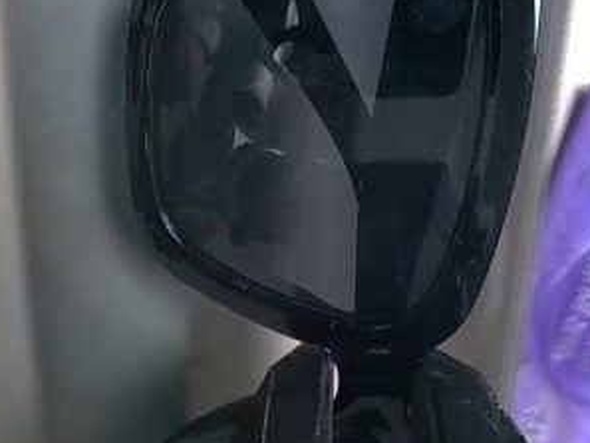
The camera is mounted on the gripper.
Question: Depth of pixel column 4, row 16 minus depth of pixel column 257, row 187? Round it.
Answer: by 1 inch

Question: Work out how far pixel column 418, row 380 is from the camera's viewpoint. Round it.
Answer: Somewhere near 4 inches.

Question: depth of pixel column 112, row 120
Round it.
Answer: Roughly 5 inches.

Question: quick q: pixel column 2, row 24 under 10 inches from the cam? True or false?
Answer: True

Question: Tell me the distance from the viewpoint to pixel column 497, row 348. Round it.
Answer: It's about 6 inches away.

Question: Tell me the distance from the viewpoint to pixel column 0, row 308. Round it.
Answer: 6 inches, roughly.

